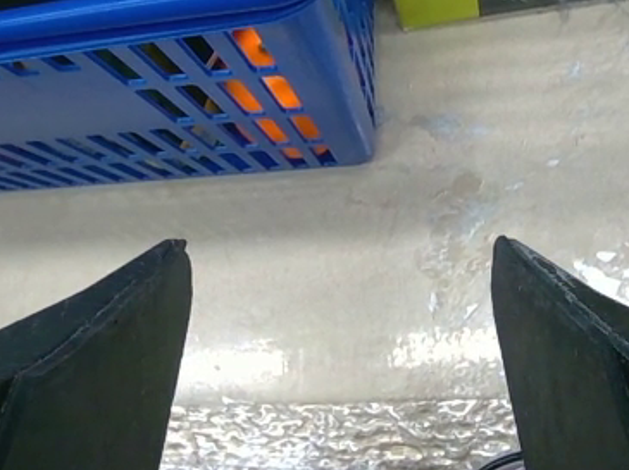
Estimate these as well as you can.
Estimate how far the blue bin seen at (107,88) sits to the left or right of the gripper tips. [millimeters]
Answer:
left: 84 millimeters
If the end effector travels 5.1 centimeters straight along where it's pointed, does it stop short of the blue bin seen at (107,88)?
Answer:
yes
